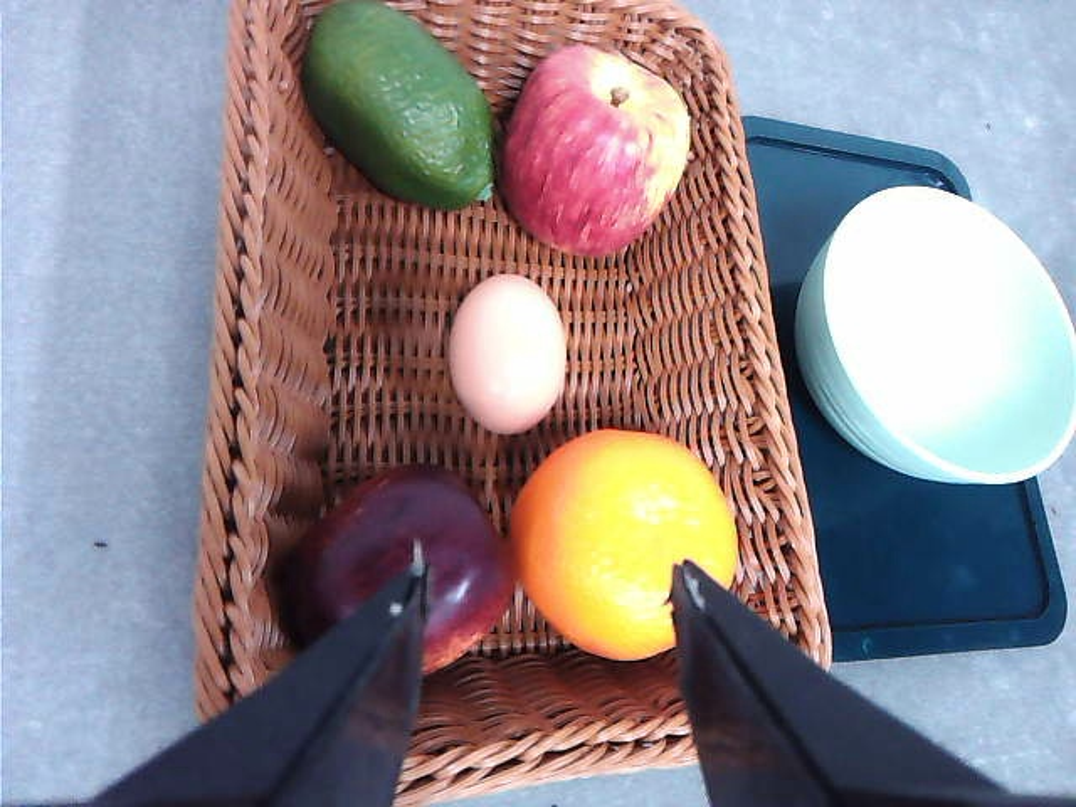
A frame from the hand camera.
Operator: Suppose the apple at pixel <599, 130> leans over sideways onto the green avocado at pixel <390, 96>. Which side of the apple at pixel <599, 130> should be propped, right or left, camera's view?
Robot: left
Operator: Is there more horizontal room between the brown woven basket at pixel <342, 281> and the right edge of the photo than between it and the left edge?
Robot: yes
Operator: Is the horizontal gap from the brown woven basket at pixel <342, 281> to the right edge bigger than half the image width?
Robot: yes
